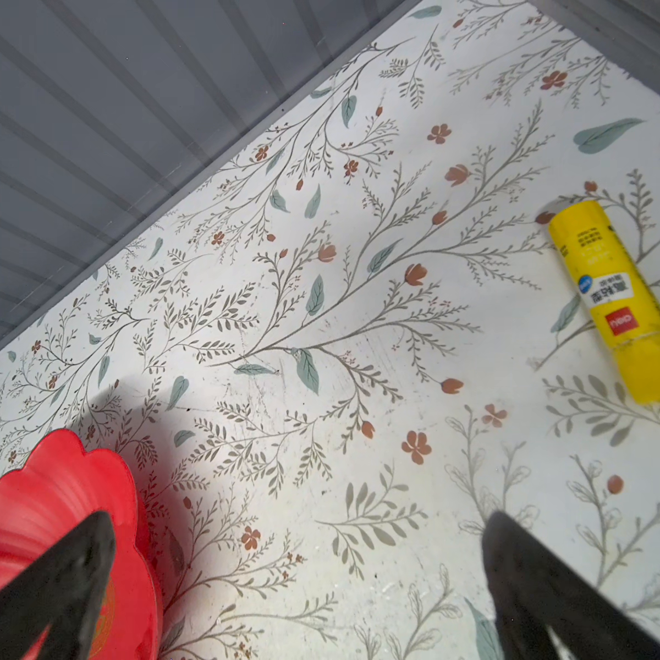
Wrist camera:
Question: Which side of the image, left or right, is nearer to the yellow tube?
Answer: right

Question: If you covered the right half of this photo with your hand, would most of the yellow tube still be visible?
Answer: no

